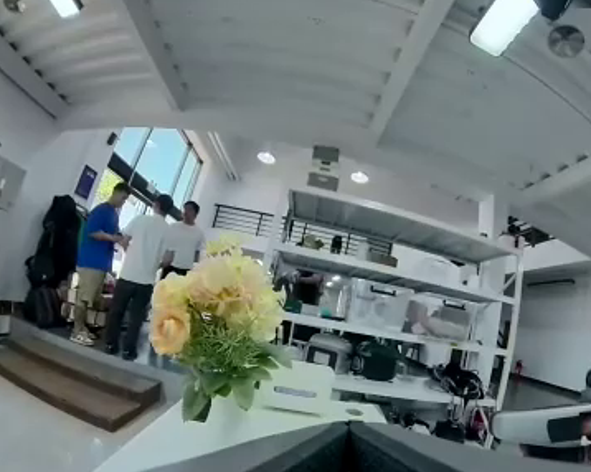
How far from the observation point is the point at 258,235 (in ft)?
24.720

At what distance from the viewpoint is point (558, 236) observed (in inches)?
86.09

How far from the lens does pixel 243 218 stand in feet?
25.180

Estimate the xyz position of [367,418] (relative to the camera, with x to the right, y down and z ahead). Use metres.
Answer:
(0.202, 0.538, 0.586)

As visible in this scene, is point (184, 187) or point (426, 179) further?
point (184, 187)

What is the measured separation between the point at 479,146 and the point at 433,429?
8.627 feet

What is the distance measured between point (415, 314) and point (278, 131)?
2.024 meters

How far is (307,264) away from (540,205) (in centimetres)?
292.6

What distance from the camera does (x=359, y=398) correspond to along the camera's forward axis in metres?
1.748

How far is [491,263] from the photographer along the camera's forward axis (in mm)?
1897

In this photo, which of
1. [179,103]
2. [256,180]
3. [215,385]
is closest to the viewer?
[215,385]

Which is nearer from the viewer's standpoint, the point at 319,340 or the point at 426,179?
the point at 319,340

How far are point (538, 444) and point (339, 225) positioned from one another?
211.6cm

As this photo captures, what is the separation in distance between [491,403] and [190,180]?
24.046ft

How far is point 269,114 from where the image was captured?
2.410 metres

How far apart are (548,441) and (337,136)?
99.63 inches

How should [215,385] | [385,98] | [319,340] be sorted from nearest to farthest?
[215,385] < [319,340] < [385,98]

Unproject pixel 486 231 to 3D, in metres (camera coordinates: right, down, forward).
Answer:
(1.898, -0.138, 2.111)

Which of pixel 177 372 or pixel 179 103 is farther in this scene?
pixel 179 103

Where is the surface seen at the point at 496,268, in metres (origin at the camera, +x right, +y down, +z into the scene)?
(1.862, 0.210, 1.874)

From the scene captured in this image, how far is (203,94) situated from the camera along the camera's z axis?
241.0cm

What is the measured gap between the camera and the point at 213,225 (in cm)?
770.1

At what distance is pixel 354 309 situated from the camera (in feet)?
4.812
